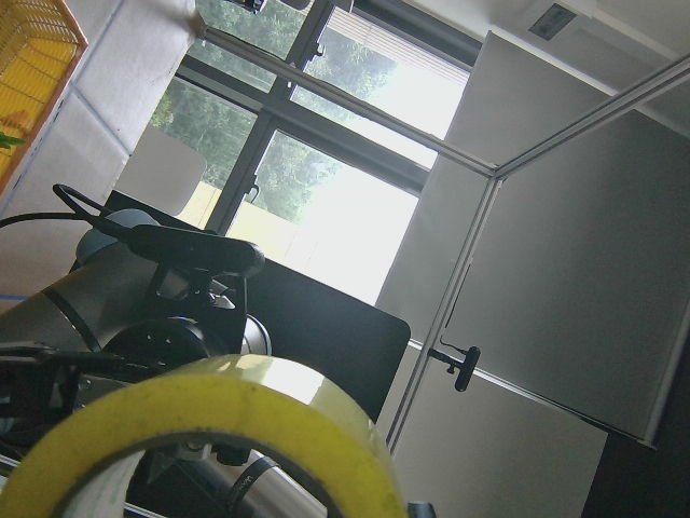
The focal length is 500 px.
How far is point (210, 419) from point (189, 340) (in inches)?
8.26

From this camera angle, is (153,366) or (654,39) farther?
(654,39)

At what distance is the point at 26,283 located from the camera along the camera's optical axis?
1037 mm

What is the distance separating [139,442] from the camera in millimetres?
124

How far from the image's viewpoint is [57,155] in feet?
3.072

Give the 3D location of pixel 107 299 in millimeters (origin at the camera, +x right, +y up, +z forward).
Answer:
(-189, -30, 398)

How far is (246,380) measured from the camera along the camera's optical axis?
0.128 metres

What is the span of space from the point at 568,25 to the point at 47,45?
98.97 inches

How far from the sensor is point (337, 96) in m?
1.349

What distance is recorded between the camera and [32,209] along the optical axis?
935 millimetres

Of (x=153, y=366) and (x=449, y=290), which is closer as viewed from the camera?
(x=153, y=366)

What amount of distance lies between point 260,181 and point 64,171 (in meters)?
1.875

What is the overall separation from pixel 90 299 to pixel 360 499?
33.8cm

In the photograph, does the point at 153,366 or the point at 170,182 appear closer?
the point at 153,366

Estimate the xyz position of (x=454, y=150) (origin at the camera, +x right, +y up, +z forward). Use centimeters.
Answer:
(30.1, 30.8, 138.8)

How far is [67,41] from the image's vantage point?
0.727 metres

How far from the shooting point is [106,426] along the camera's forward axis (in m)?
0.123

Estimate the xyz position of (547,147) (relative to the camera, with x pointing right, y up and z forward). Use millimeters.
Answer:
(470, 267, 1169)

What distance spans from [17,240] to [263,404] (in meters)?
1.001

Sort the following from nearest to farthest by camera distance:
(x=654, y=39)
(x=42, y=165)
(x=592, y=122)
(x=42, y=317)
(x=42, y=317)
(x=42, y=165)
(x=592, y=122)
(x=654, y=39)

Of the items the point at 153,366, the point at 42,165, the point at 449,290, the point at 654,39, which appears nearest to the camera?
the point at 153,366

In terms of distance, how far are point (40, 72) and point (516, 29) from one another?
2.583 meters

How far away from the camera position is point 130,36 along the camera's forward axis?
1.011 metres
